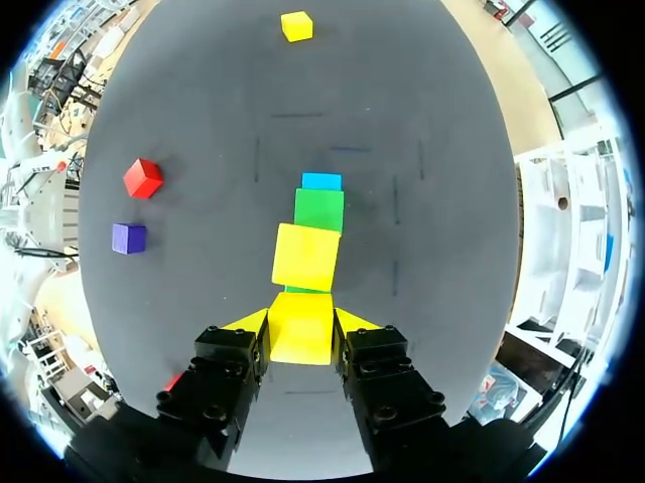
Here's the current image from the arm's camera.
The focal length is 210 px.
Prompt: right or left: where does the yellow cube seen at column 305, row 251 have to go to get to the purple cube seen at column 128, row 236? Return JSON.
Response: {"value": "left"}

Prompt: would the purple cube seen at column 128, row 236 travel farther from the camera or closer to it on its way to the yellow cube seen at column 305, row 251? Return JSON.
Response: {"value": "closer"}

Prompt: In the wrist camera image, does the red cube seen at column 144, row 178 need to be moved right or left to be at the yellow cube seen at column 305, row 251? Return JSON.
Response: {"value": "right"}

Prompt: The yellow cube seen at column 305, row 251 is fixed. To meet it, should the blue cube seen at column 330, row 181 go farther from the camera or closer to the camera? Reply with one of those two words. Return JSON.
Response: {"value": "closer"}

Prompt: in this photo, which way does the red cube seen at column 144, row 178 have to slide to end up at the blue cube seen at column 330, row 181: right or left? Return JSON.
Response: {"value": "right"}

Prompt: So the gripper opens to 10 mm. Is the yellow cube seen at column 305, row 251 too wide for it? Return JSON.
Response: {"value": true}

Prompt: which direction does the green cube seen at column 318, row 206 need to be dragged to reach the red cube seen at column 144, row 178, right or left? Return JSON.
Response: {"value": "left"}

Prompt: Depth from the camera, the yellow cube seen at column 305, row 251 as reference: is the red cube seen at column 144, row 178 closer or farther? Return JSON.
Response: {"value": "farther"}

